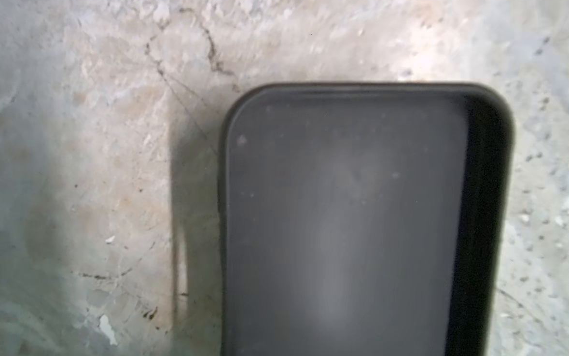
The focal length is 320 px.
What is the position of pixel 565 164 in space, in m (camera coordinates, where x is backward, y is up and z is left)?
(-0.122, 0.003, -0.086)

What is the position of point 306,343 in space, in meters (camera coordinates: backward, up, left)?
(-0.107, -0.051, -0.007)

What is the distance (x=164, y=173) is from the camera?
0.100 m

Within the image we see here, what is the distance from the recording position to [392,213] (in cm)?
10.9

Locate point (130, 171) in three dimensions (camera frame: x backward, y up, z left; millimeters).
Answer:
(-98, 2, 50)

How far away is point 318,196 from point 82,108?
0.078 m

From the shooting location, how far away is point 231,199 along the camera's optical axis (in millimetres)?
97

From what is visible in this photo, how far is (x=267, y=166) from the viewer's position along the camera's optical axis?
0.322 feet

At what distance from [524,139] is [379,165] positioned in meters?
0.047

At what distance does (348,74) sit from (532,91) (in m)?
0.055

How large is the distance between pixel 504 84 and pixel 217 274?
0.342 ft

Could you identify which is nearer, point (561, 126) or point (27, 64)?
point (27, 64)

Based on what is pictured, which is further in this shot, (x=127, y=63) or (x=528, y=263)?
(x=528, y=263)

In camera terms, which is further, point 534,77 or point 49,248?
point 534,77

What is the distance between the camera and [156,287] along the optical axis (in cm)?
10.4

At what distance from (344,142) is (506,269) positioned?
7.1 centimetres

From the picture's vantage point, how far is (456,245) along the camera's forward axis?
0.116m

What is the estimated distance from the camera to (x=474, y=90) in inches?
4.26

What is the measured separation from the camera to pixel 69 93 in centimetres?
9.3

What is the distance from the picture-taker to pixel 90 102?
94 millimetres

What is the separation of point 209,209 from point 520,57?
0.103 metres
